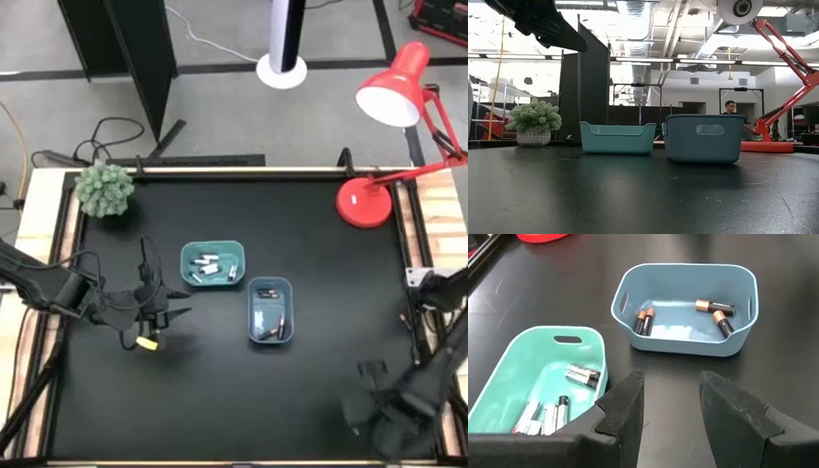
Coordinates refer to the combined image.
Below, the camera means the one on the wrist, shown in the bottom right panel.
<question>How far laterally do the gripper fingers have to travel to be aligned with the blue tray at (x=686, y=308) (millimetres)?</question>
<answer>right by 41</answer>
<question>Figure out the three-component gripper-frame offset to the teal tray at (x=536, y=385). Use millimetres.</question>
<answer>left by 139; down by 104; forward by 179</answer>
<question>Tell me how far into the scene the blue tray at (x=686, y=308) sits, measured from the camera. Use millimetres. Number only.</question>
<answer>362</answer>
